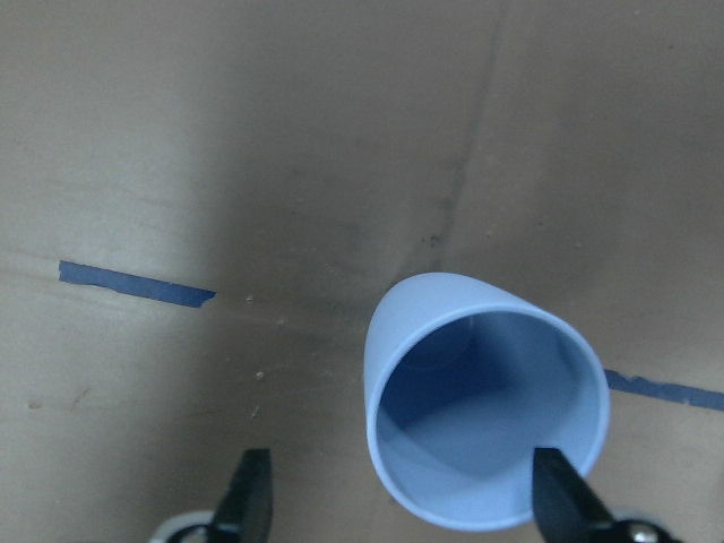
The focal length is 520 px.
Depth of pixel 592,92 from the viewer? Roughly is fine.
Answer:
10 inches
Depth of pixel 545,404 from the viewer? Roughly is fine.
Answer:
8 inches
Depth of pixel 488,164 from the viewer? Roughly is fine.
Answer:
10 inches
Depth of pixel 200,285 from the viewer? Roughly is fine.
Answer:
10 inches
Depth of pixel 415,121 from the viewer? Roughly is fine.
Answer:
10 inches
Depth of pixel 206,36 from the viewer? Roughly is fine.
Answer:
9 inches
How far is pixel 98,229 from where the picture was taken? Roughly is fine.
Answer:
10 inches
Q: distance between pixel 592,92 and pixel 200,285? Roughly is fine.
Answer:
8 inches
